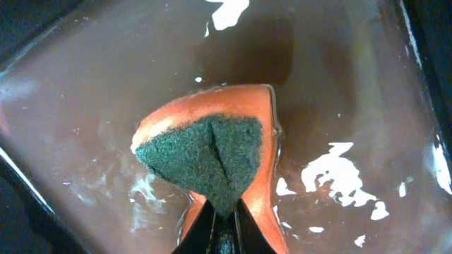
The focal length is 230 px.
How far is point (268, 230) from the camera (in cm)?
10.2
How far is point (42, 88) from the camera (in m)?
0.10
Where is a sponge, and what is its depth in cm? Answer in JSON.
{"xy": [203, 155], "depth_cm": 8.3}
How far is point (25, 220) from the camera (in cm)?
11.1
